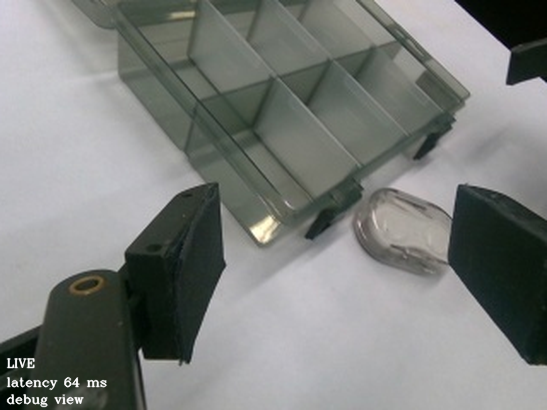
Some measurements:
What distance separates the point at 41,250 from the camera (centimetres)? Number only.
14.9
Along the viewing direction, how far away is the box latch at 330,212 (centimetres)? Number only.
17.3
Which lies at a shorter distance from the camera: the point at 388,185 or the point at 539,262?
point at 539,262
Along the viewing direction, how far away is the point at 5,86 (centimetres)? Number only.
18.0
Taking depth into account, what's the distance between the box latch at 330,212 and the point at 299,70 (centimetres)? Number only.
8.2
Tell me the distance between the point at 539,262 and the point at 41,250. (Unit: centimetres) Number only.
16.1
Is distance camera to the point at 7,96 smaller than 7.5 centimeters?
no
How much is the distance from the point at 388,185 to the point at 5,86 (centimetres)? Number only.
21.3
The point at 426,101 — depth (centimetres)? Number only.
23.4
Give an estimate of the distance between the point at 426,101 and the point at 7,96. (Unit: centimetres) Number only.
22.8
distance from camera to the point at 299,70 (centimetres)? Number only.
20.0
